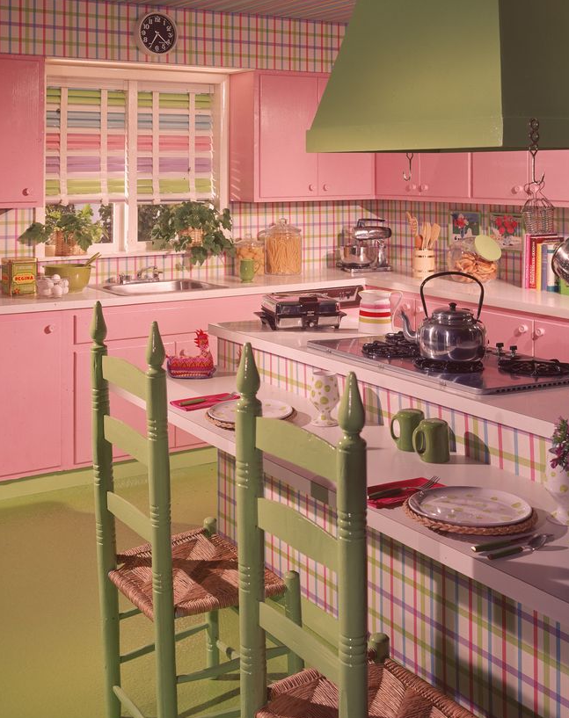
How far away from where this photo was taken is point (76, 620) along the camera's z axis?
3702mm

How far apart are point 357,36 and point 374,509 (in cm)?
170

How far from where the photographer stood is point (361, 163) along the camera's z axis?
6417 millimetres

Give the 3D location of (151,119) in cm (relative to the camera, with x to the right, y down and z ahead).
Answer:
(-80, -144, 605)

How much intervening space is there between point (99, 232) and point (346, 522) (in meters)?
4.12

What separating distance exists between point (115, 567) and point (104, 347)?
25.5 inches

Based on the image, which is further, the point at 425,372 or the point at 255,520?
the point at 425,372

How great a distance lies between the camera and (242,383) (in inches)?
84.8

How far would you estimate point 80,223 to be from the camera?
18.3ft

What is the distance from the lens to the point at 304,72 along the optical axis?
20.1 ft

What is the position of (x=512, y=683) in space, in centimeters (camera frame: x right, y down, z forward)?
(61, 87, 269)

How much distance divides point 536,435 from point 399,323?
1.77m

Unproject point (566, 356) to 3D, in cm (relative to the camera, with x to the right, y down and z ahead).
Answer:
(136, -1, 486)

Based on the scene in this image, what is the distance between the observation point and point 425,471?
283cm

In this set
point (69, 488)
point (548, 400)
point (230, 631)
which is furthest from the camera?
point (69, 488)

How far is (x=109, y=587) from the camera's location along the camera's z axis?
115 inches

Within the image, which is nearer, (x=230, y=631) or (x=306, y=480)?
(x=306, y=480)

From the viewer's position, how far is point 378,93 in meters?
3.23

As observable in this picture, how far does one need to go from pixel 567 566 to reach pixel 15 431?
3.52 m

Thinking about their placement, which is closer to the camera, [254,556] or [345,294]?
[254,556]

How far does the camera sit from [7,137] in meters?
5.13

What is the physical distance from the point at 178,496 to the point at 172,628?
8.11ft

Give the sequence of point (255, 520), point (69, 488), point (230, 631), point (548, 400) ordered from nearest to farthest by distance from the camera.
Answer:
1. point (255, 520)
2. point (548, 400)
3. point (230, 631)
4. point (69, 488)
